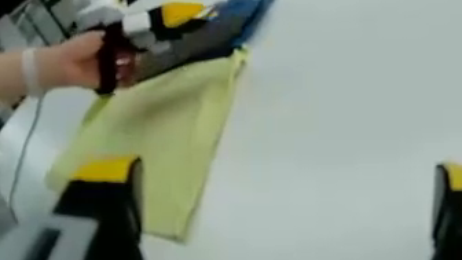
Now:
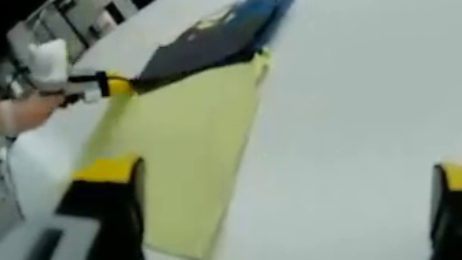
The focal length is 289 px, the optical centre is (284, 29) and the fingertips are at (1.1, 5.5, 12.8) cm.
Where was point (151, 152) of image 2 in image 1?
[135, 142]
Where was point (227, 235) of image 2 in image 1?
[202, 214]
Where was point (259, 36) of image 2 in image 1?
[239, 34]
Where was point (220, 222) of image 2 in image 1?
[196, 202]
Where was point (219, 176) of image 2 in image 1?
[195, 162]
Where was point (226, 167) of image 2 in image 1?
[202, 154]
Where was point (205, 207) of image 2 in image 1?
[183, 189]
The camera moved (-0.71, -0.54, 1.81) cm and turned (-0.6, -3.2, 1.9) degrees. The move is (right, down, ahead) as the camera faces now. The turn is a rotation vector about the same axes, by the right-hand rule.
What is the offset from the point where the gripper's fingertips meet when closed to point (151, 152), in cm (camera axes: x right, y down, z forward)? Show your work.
Same point in image 1: (135, 142)
Lens distortion: large, but it has little effect on this depth
Without the rotation = (135, 142) rotated by (0.6, 3.2, -1.9) degrees = (159, 140)
Parallax in y = 140 − 152 = -12 px
Pixels from centre = 140 − 29 = 111 px
Depth = (focal length × move down − pixels from centre × move ahead) / parallax = (289 × (-0.54) − 111 × 1.81) / (-12) = (-156.06 − 200.91) / (-12) = -356.97 / (-12) = 29.7 cm
Right of the camera ≈ -15.8 cm
Down from the camera ≈ 14.6 cm
From the fingertips = (right, down, depth) − fingertips = (-15.8, 14.6, 29.7) − (1.1, 5.5, 12.8) = (-16.9, 9.1, 16.9) cm
Would closing now pinch that exact spot? no
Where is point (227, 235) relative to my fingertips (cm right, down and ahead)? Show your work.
Same point in image 1: (202, 214)
Lens distortion: too large to triangulate
Depth ≈ 16.5 cm
Right of the camera ≈ -4.0 cm
Down from the camera ≈ 14.7 cm
From the fingertips = (right, down, depth) − fingertips = (-4.0, 14.7, 16.5) − (1.1, 5.5, 12.8) = (-5.1, 9.2, 3.7) cm
Would closing now pinch that exact spot? no
